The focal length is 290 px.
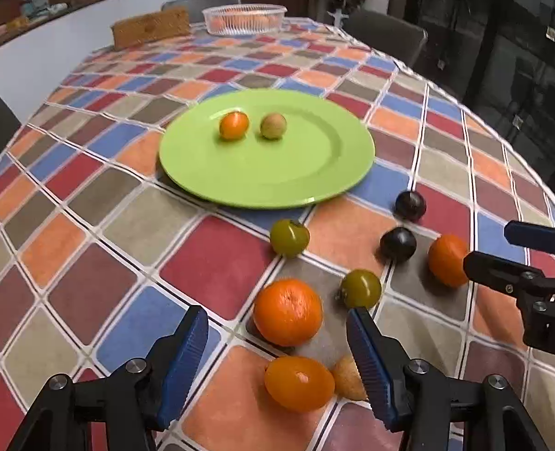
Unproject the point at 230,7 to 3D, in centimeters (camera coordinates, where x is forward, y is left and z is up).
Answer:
(75.6, 15.7, 74.7)

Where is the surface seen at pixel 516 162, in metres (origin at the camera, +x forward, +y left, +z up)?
(0.330, -0.382, 0.107)

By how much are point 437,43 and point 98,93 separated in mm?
1809

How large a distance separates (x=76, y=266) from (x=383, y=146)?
336 millimetres

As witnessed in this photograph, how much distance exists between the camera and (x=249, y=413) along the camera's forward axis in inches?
5.31

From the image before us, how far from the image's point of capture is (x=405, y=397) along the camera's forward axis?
0.064m

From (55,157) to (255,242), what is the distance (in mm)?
317

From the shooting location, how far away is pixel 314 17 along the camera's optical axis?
1.851 meters

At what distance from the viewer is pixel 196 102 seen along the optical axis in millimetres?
367

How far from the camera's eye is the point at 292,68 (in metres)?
0.472

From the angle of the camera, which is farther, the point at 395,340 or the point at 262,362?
the point at 262,362

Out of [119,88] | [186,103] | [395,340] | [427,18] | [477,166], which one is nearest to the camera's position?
[395,340]

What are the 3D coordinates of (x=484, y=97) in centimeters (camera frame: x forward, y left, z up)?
(106.1, -104.9, 66.7)

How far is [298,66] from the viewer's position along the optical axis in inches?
18.91

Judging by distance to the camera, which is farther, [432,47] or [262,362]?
[432,47]

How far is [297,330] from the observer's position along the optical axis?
144 millimetres

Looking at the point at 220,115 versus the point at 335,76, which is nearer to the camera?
the point at 220,115

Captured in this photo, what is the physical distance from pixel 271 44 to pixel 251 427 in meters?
0.737

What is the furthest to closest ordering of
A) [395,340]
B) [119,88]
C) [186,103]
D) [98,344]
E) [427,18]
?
1. [427,18]
2. [119,88]
3. [186,103]
4. [98,344]
5. [395,340]

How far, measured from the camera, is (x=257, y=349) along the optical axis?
0.161m

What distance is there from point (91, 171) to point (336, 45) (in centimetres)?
65.9

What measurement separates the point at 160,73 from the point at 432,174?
1.662 feet

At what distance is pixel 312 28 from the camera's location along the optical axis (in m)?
0.784
